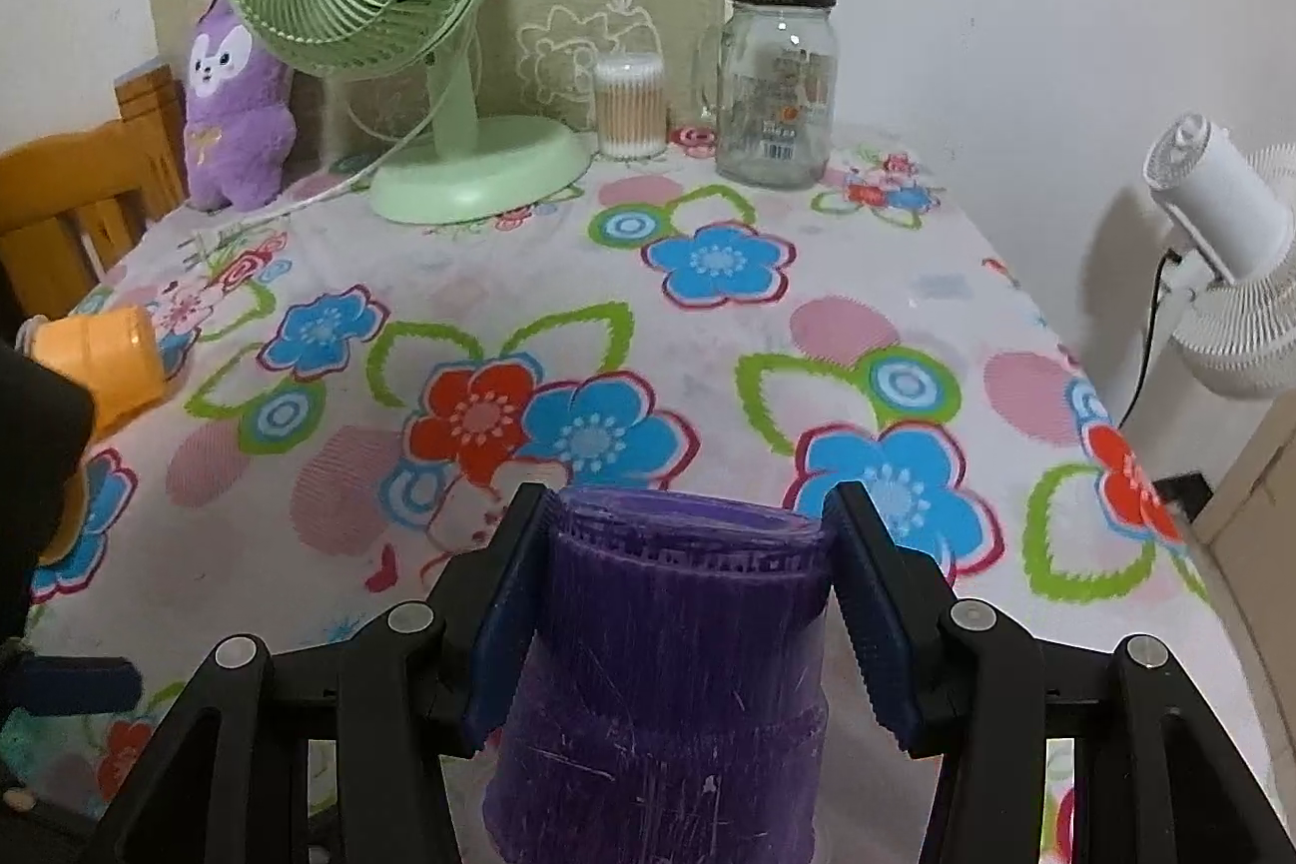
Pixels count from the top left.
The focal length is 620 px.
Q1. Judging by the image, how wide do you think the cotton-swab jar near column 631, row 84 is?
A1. Something like 5.5cm.

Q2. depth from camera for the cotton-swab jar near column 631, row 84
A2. Around 42.8cm.

